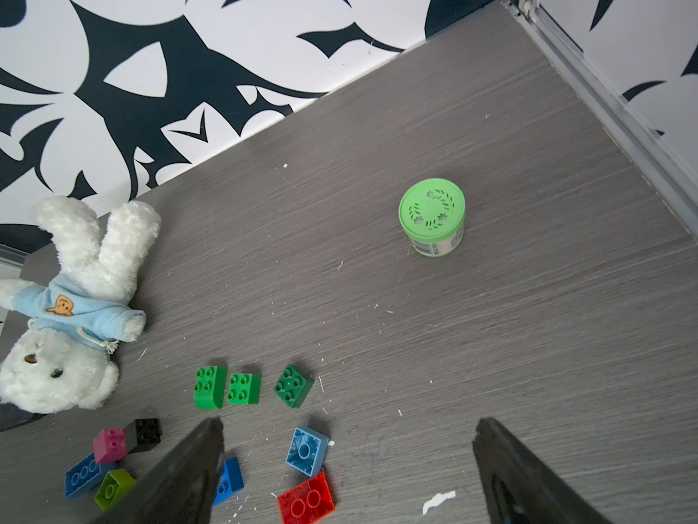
Operator: What distance separates point (x=592, y=450) from the camera?
Robot: About 23.1 centimetres
Operator: How far away does point (x=474, y=205) sit from the point where this was shot?
Robot: About 34.3 centimetres
Operator: Which has more distance from the camera: point (x=671, y=102) or point (x=109, y=436)?
Robot: Point (x=109, y=436)
Operator: How far does the camera sit from point (x=73, y=46)?
Robot: About 44.8 centimetres
Operator: Distance of point (x=101, y=66) from the lens?
Robot: About 47.3 centimetres
Operator: Estimate depth: point (x=370, y=79).
Robot: About 50.2 centimetres
